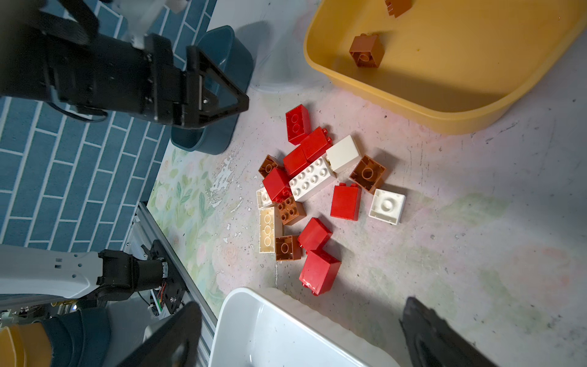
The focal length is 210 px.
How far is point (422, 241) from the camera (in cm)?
22.0
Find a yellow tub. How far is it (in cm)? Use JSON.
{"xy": [469, 52], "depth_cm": 22.3}
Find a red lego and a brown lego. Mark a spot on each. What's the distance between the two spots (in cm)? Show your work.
Red lego: pixel (347, 194), depth ≈ 26.0 cm
Brown lego: pixel (367, 172), depth ≈ 25.3 cm
Gap in the image plane ≈ 3.4 cm
Depth gap = 26.0 − 25.3 = 0.7 cm
Distance = √(gap in the image plane² + depth gap²) = √(3.4² + 0.7²) = 3.5 cm
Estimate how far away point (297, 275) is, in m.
0.299
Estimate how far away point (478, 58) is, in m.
0.217
